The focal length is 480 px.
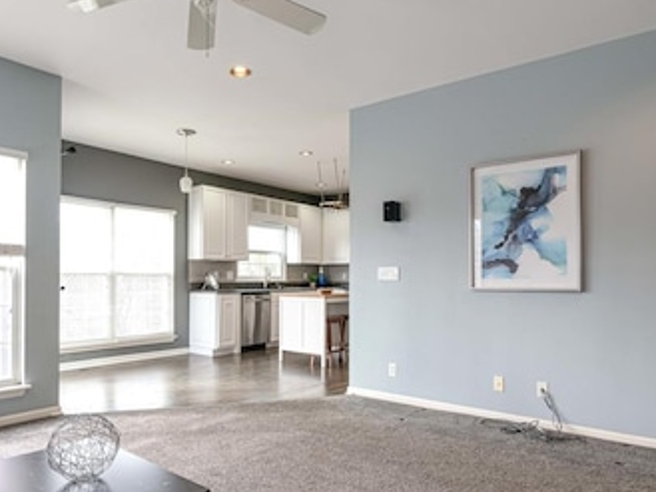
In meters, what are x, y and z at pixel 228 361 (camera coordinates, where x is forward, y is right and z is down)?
(6.37, -1.36, 1.57)

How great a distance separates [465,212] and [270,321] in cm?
443

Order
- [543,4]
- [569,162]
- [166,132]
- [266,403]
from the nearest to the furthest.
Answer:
[543,4], [569,162], [266,403], [166,132]

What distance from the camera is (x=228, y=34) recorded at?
3.21 m

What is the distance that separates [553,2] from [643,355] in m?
2.29

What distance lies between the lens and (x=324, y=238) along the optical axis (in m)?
9.19

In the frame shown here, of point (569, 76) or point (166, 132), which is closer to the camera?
point (569, 76)

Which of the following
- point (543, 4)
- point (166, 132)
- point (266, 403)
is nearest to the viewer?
point (543, 4)

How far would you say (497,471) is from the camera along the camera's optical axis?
2.74 meters

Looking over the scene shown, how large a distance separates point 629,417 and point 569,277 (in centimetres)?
99

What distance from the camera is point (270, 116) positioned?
486cm

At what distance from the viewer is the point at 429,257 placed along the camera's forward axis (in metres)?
4.12

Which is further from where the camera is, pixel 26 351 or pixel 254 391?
pixel 254 391

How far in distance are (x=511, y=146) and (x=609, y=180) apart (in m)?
0.73

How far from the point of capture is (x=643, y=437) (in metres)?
3.14

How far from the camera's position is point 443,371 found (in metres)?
3.98

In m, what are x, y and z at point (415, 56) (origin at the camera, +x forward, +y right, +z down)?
(3.59, 0.63, -1.37)

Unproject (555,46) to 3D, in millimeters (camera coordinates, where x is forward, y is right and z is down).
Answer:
(3472, 1579, -1382)

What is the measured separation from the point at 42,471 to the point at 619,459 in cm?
312

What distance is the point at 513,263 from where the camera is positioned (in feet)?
12.1

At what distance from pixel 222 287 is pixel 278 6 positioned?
18.8ft

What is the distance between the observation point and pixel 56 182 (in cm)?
380
